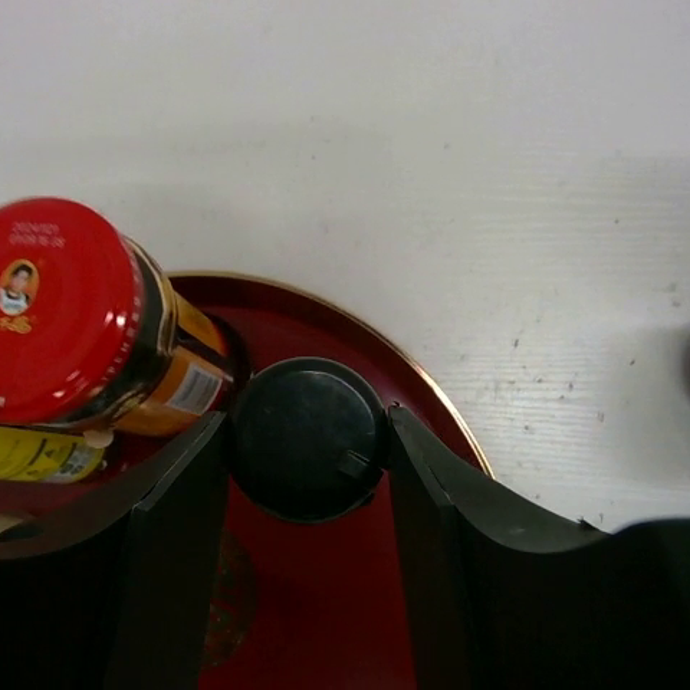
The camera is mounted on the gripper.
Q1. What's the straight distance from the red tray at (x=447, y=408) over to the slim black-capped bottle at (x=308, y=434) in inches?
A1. 4.6

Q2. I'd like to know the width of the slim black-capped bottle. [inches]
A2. 1.6

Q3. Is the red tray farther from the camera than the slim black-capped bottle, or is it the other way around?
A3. red tray

